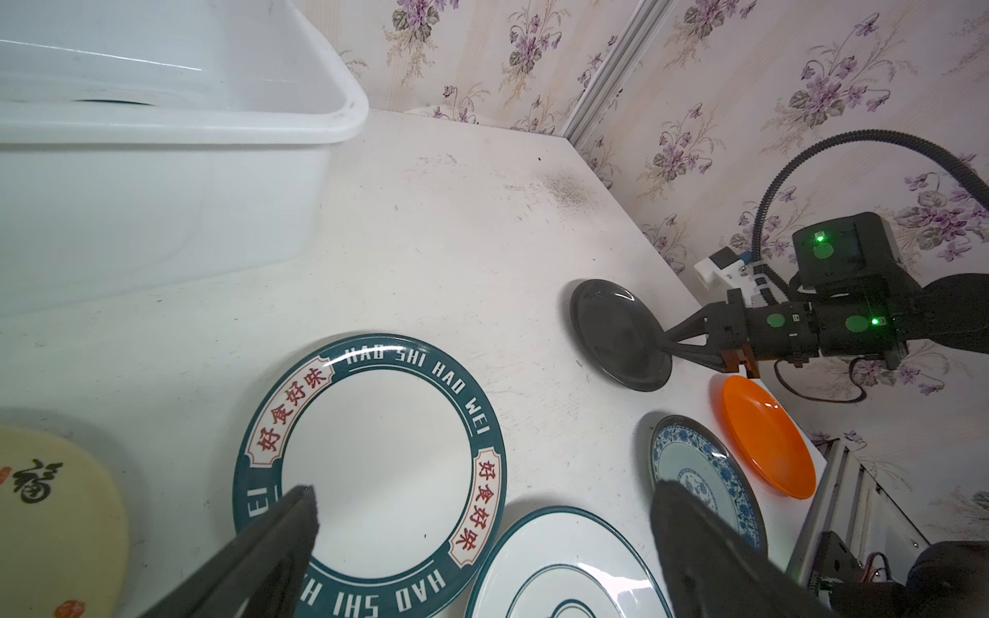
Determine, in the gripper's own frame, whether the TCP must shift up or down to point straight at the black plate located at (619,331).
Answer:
Down.
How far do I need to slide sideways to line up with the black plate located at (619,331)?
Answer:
6.9in right.
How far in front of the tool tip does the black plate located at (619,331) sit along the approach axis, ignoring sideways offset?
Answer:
Approximately 13.2in.
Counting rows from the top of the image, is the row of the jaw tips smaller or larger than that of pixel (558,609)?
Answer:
Smaller.
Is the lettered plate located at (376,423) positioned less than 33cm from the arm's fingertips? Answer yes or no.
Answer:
yes
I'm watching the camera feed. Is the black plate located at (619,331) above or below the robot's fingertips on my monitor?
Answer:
Above.
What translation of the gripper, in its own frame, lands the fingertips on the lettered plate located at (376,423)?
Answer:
3.3in left; 4.1in down; 5.2in forward.
